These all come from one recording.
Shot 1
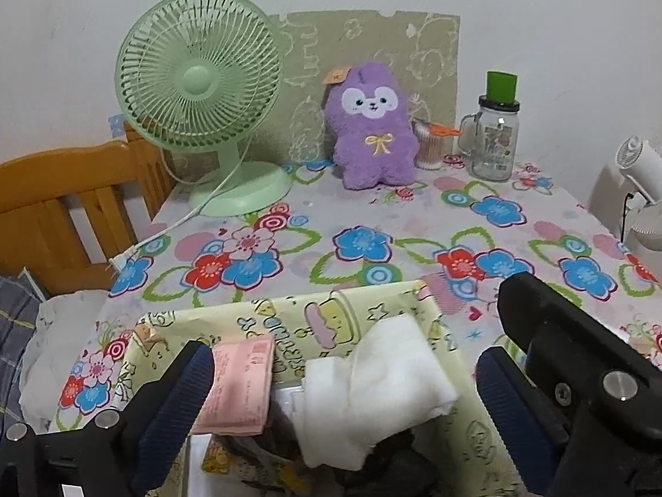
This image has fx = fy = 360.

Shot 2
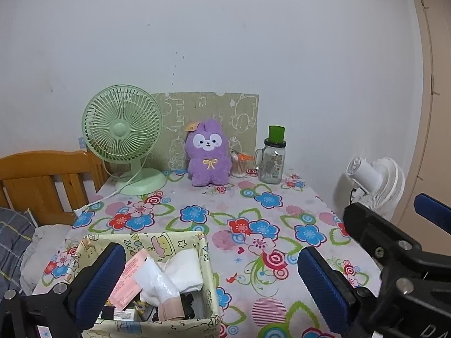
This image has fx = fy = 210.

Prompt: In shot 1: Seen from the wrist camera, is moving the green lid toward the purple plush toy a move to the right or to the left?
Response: Left.

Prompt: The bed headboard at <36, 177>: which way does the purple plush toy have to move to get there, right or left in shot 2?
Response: Left.

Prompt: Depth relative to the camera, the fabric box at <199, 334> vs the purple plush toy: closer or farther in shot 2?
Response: Closer.

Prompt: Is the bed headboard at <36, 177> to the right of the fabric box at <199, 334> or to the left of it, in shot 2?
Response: Left.

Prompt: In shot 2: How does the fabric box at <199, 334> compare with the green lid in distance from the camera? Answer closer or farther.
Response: Closer.

